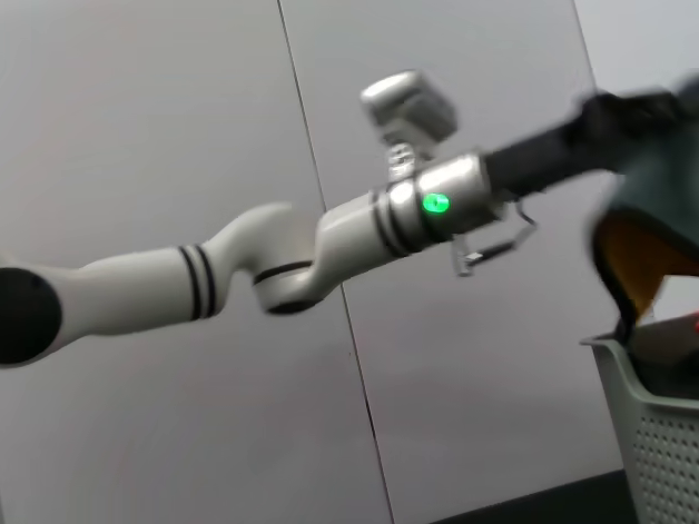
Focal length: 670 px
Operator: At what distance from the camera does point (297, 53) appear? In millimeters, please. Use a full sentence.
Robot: The distance from the camera to point (297, 53) is 830 mm.
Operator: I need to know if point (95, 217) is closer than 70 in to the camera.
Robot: Yes.
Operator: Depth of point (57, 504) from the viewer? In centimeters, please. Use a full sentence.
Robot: Point (57, 504) lies at roughly 74.6 cm from the camera.
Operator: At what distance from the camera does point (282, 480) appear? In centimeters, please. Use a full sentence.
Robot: The z-distance from the camera to point (282, 480) is 79.4 cm.
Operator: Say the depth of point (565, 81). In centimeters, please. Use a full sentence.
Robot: Point (565, 81) is at a depth of 91.0 cm.
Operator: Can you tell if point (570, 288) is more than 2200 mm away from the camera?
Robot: No.
